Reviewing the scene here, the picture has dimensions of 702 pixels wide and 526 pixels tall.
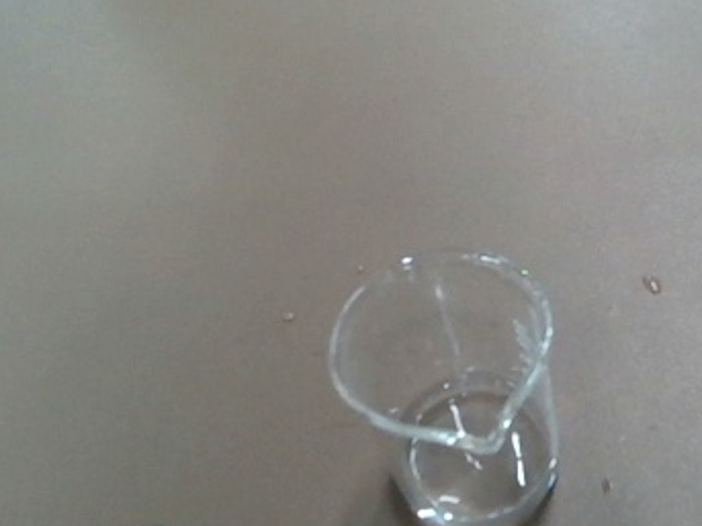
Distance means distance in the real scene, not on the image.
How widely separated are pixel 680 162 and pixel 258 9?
22.2 cm

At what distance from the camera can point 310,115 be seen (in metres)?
0.326

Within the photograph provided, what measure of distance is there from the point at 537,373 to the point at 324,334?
2.77 inches

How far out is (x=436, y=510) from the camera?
0.204m

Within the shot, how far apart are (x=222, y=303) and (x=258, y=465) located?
64mm

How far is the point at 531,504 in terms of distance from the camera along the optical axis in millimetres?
198

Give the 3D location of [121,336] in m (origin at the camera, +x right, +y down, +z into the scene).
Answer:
(-0.075, 0.024, 0.275)

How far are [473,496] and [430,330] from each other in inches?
2.17

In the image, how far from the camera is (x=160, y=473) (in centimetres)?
23.6

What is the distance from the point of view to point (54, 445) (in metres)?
0.252

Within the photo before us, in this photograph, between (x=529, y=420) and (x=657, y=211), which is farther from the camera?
(x=657, y=211)

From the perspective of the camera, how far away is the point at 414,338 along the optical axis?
24.0 cm

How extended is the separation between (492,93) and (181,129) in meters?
0.130

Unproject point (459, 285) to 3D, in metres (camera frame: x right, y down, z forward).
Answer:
(0.035, 0.007, 0.249)

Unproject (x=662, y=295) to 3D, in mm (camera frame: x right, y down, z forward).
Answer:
(93, 10, 227)

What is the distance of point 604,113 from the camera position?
0.925 ft

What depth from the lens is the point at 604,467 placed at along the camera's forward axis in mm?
198

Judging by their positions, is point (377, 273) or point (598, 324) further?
point (377, 273)

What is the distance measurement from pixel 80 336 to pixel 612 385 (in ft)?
0.574

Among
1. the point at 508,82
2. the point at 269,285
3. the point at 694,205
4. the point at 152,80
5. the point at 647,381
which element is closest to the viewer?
the point at 647,381

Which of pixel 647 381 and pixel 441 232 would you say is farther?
pixel 441 232

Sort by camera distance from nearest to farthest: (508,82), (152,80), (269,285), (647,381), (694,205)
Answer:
(647,381)
(694,205)
(269,285)
(508,82)
(152,80)

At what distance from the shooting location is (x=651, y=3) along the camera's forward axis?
0.317 metres
